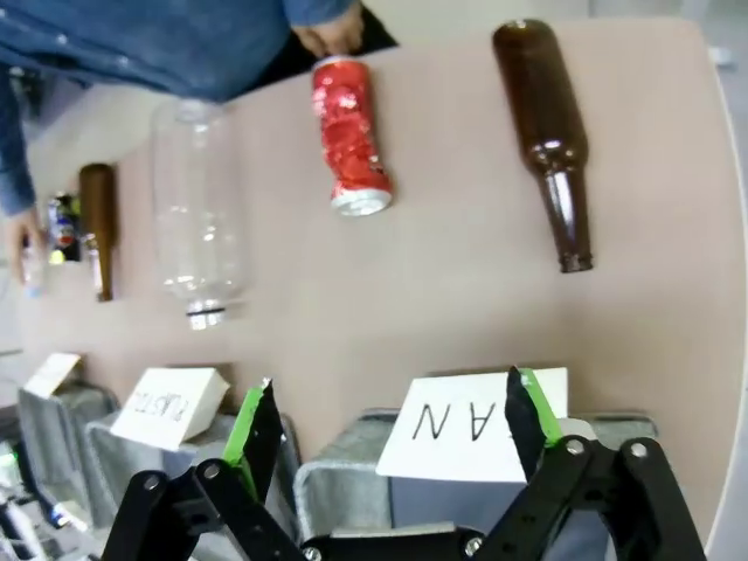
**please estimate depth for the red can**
I'd say 33.0 cm.

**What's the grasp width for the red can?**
Something like 4.3 cm.

